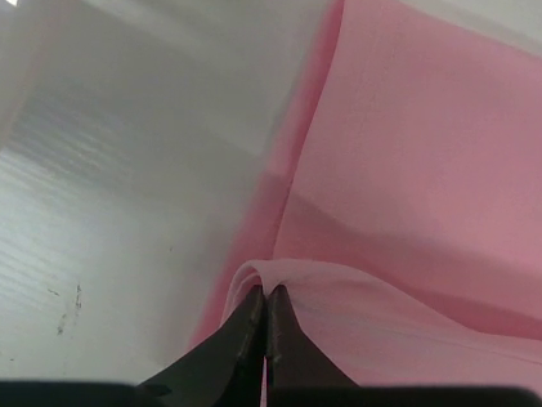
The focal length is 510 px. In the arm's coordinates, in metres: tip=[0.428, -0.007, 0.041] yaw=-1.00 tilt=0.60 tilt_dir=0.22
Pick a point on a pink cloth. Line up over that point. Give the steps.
Pink cloth: at (474, 214)
Spot straight below the gripper: (252, 262)
Gap right in the image ≈ 0.083 m
Gap up in the image ≈ 0.013 m
Image right, in the arm's axes = (cos(yaw), sin(yaw)) = (cos(-1.00), sin(-1.00)) = (0.540, -0.841)
Image up, in the arm's axes = (-sin(yaw), cos(yaw)) = (0.841, 0.540)
Move = gap right × image right + gap up × image up = 0.083 × (0.540, -0.841) + 0.013 × (0.841, 0.540) = (0.056, -0.063) m
Target = tip + move = (0.428, -0.007) + (0.056, -0.063) = (0.484, -0.070) m
Length of the move = √(0.056² + (-0.063)²) = 0.084 m
Already lined up (within 0.02 m)? 0.084 ≥ 0.02, so no
